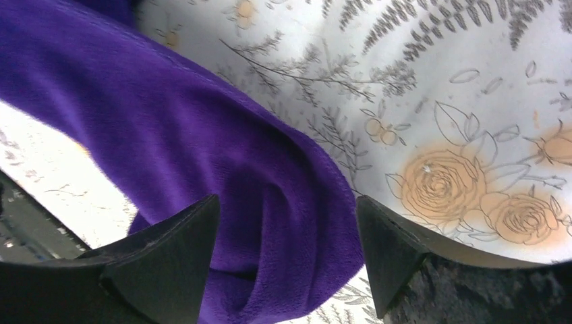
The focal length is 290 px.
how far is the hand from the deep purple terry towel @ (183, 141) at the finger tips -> About 2.8 inches
